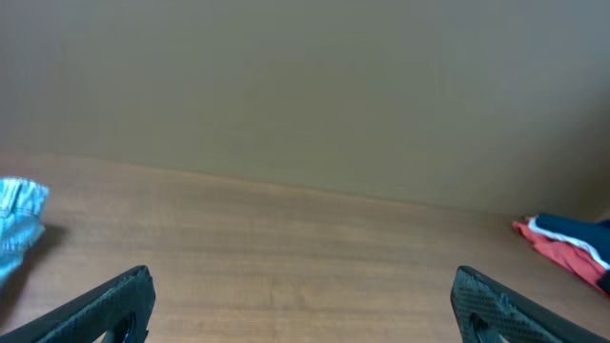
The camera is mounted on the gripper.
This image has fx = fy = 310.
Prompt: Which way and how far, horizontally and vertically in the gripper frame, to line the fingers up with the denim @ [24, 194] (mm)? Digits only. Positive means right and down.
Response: -304, 95

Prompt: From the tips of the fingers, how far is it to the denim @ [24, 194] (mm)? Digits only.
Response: 384

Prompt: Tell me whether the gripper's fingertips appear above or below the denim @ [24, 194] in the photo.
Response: below

